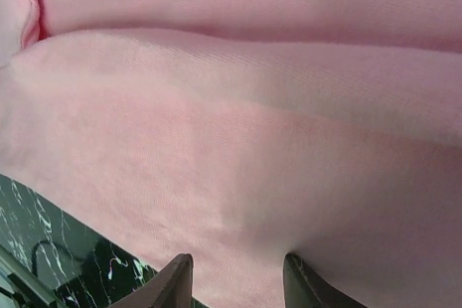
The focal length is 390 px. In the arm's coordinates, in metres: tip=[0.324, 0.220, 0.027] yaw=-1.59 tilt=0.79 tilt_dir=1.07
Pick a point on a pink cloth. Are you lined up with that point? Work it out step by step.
Pink cloth: at (267, 98)
Going straight down, the gripper lands at: (262, 245)
Gap right in the picture ≈ 0.009 m
Gap up in the picture ≈ 0.063 m
Picture right, in the arm's axes = (cos(yaw), sin(yaw)) = (cos(-1.59), sin(-1.59)) = (-0.019, -1.000)
Picture up, in the arm's axes = (-sin(yaw), cos(yaw)) = (1.000, -0.019)
Move = gap right × picture right + gap up × picture up = 0.009 × (-0.019, -1.000) + 0.063 × (1.000, -0.019) = (0.063, -0.010) m
Goal = tip + move = (0.324, 0.220) + (0.063, -0.010) = (0.387, 0.210) m
Distance to move = √(0.063² + (-0.010)²) = 0.064 m
Lined up (within 0.02 m)? 0.064 ≥ 0.02, so no
